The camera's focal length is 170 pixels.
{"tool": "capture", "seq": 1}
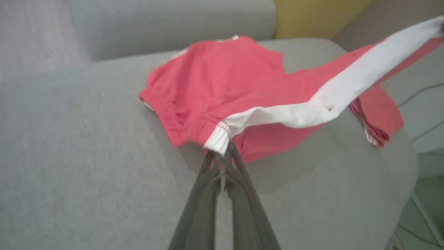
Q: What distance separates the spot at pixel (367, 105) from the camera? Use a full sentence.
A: The camera depth at the spot at pixel (367, 105) is 0.371 meters.
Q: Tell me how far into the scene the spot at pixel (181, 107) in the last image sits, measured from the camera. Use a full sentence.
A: The distance between the lens and the spot at pixel (181, 107) in the last image is 0.199 meters.
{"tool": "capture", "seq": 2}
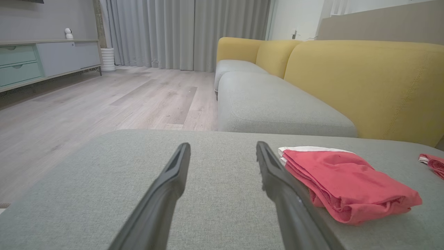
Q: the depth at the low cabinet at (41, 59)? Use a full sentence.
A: From the lens, the low cabinet at (41, 59) is about 1.617 meters away.
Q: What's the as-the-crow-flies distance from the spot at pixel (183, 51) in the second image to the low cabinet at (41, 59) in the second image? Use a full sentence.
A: From the spot at pixel (183, 51) in the second image to the low cabinet at (41, 59) in the second image it is 2.399 meters.
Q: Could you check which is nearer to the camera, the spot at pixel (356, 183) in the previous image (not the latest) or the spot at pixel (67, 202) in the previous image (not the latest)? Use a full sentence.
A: Between the spot at pixel (356, 183) in the previous image (not the latest) and the spot at pixel (67, 202) in the previous image (not the latest), the one closer to the camera is the spot at pixel (67, 202) in the previous image (not the latest).
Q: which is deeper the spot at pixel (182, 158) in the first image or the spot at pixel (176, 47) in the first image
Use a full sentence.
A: Of the spot at pixel (182, 158) in the first image and the spot at pixel (176, 47) in the first image, the more distant from the viewpoint is the spot at pixel (176, 47) in the first image.
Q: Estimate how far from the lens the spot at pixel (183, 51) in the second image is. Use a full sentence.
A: The camera depth at the spot at pixel (183, 51) in the second image is 3.619 meters.
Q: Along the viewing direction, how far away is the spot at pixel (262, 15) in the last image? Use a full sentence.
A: The distance between the lens and the spot at pixel (262, 15) in the last image is 3.397 meters.
